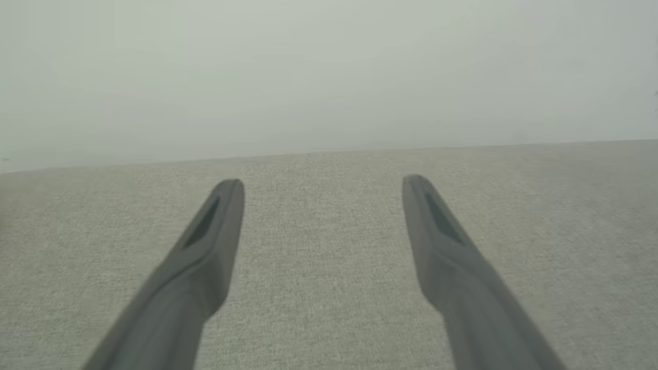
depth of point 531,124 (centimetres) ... 67.9
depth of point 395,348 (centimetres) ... 23.3
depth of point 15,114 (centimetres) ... 55.9
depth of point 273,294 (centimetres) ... 26.6
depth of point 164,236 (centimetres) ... 31.8
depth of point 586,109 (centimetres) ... 68.0
